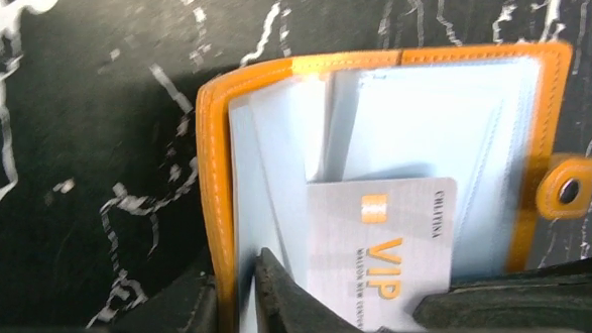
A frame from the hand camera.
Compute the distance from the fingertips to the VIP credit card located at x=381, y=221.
It's 5.2 cm.
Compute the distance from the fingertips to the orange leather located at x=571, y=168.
It's 11.7 cm.
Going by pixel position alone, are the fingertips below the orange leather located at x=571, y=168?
Yes.
